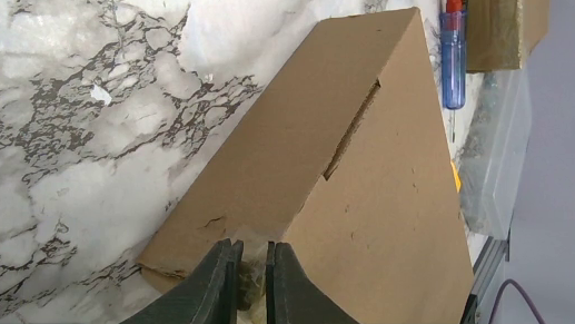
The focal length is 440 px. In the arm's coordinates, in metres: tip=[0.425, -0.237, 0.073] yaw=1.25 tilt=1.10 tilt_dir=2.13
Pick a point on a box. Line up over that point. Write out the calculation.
Box: pixel (334, 168)
Where the gripper would land: (180, 237)
Offset right in the image ~ 0.044 m
Offset up in the image ~ 0.027 m
Image right, in the arm's axes = (cos(yaw), sin(yaw)) = (cos(1.25), sin(1.25)) = (0.315, 0.949)
Image up, in the arm's axes = (-sin(yaw), cos(yaw)) = (-0.949, 0.315)
Move = offset right * image right + offset up * image up = 0.044 * (0.315, 0.949) + 0.027 * (-0.949, 0.315) = (-0.012, 0.050) m
New position = tip + move = (0.425, -0.237) + (-0.012, 0.050) = (0.413, -0.187) m
Length of the move = sqrt((-0.012)**2 + 0.050**2) = 0.051 m
Lined up already (within 0.02 m)? 0.051 >= 0.02, so no
